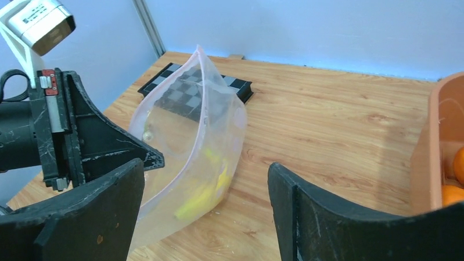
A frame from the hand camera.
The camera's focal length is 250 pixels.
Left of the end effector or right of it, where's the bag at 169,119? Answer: Easy: left.
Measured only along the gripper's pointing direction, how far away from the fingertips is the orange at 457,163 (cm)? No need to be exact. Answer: The orange at 457,163 is 13 centimetres ahead.
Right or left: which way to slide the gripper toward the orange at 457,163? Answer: Pretty sure it's right.
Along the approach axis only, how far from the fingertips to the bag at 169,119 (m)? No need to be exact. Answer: 0.10 metres.
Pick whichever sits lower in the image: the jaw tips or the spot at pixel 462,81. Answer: The jaw tips are lower in the image.
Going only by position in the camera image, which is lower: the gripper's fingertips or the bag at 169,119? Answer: The gripper's fingertips are lower in the camera image.
